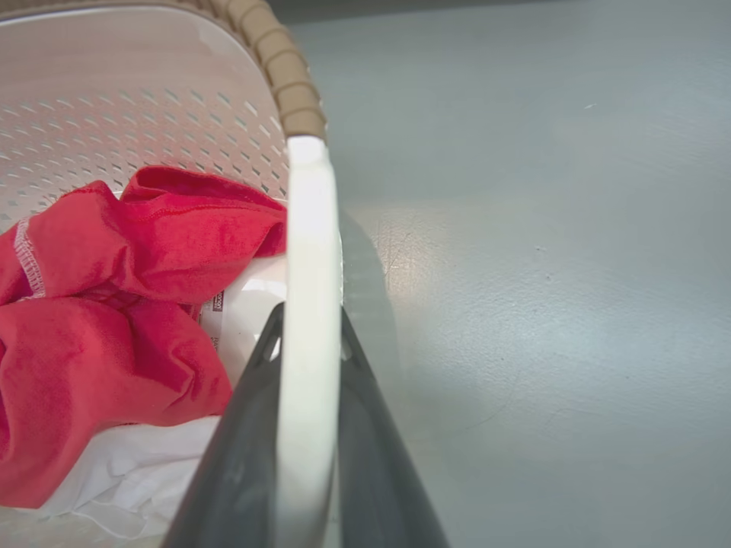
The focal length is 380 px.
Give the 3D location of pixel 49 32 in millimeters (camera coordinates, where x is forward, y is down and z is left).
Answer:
(124, -89, 115)

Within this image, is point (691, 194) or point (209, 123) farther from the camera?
point (691, 194)

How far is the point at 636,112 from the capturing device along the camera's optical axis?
214 millimetres

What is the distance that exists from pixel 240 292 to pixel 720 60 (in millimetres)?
280

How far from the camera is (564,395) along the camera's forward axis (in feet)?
0.638

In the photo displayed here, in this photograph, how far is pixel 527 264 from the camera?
21.0cm

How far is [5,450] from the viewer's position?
0.121 metres

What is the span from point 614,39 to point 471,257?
5.55 inches

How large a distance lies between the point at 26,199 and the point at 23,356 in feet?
0.449

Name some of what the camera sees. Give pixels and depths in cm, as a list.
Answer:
- small sewn label (216, 301): 19.9 cm
- red garment (84, 342): 13.7 cm

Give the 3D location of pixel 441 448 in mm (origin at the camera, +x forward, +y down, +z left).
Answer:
(199, 94, -41)

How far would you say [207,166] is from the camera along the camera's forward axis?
0.189m

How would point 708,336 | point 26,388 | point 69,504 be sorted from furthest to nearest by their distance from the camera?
1. point 708,336
2. point 69,504
3. point 26,388

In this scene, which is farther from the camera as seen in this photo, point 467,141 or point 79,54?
point 467,141

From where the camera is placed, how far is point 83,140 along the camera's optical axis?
0.594ft

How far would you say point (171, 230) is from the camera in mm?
172

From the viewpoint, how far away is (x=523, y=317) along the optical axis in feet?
0.672

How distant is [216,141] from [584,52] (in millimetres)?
206
